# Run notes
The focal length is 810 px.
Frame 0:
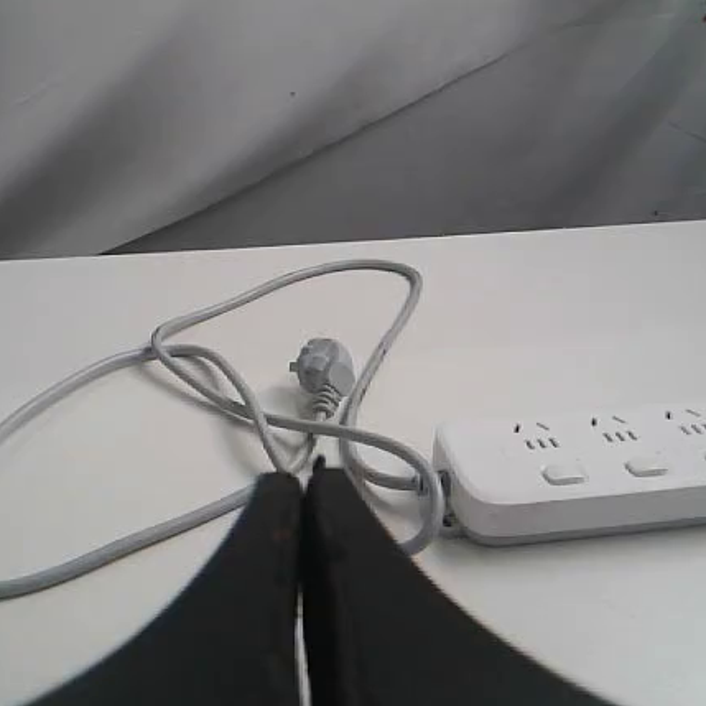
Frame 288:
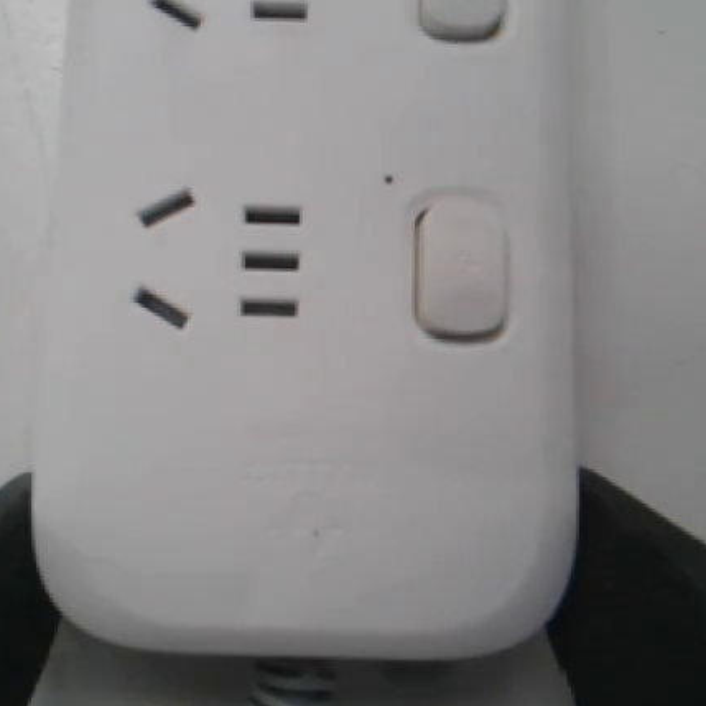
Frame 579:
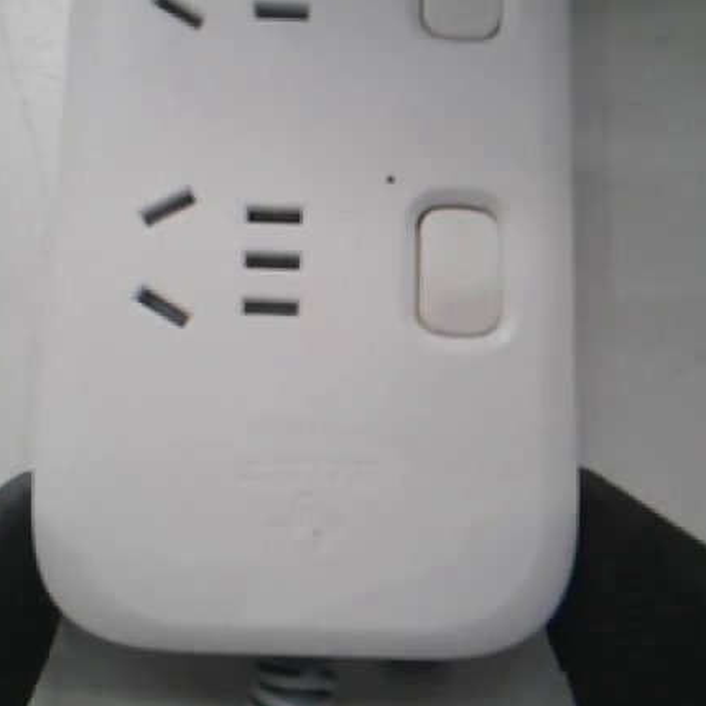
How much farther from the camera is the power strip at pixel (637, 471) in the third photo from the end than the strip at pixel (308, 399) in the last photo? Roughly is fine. 11 in.
